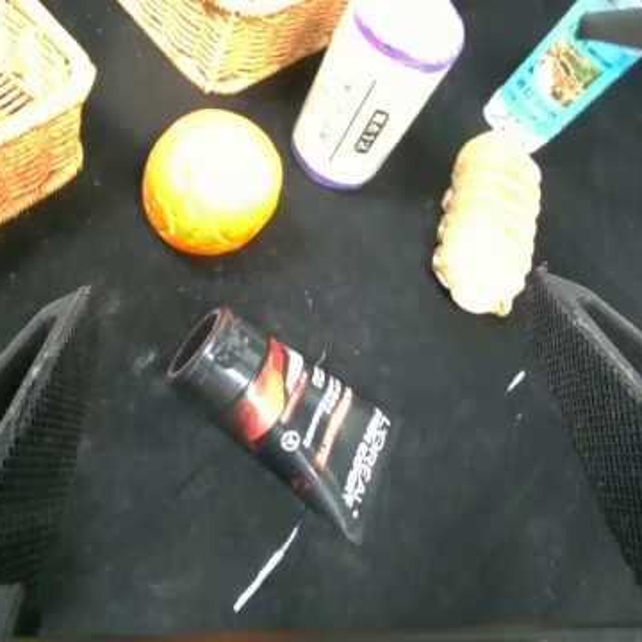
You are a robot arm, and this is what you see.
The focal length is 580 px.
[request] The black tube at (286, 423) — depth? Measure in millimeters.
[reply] 273 mm
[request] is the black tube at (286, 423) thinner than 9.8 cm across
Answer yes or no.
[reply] yes
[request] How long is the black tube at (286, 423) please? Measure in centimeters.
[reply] 12.7 cm
